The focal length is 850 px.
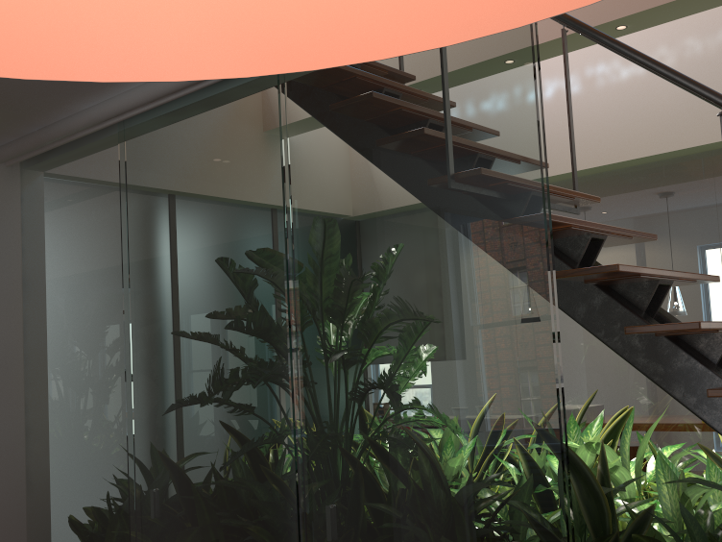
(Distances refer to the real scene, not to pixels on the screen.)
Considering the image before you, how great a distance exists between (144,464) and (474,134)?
1.79 metres

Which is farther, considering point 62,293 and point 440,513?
point 62,293

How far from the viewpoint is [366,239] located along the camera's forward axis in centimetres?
247

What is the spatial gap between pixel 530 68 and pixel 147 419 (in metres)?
1.90

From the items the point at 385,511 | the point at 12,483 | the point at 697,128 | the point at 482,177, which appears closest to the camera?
the point at 482,177

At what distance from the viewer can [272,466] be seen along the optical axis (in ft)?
8.84

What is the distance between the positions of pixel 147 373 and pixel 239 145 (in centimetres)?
93

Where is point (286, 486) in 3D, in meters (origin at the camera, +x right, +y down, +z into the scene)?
(-0.23, 0.67, 2.65)

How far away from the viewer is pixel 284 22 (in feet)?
0.93

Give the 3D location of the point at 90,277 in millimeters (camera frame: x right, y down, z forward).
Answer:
(-1108, 26, 3517)

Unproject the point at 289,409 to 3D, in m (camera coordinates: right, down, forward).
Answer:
(-0.22, 0.43, 2.65)

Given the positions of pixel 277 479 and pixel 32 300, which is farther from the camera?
pixel 32 300

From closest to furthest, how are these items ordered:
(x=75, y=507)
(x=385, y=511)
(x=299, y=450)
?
1. (x=385, y=511)
2. (x=299, y=450)
3. (x=75, y=507)

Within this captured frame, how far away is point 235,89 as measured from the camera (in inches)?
114

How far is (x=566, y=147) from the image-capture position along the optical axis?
464cm

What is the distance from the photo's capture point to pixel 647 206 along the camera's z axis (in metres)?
4.47

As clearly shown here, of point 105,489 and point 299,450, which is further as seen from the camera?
point 105,489

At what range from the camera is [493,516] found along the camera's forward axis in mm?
2144

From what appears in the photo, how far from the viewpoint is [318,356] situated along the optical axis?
2582 mm

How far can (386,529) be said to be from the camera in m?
2.37

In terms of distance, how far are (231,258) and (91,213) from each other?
963 mm

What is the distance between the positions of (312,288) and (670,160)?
259 cm

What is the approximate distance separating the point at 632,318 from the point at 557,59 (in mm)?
2628
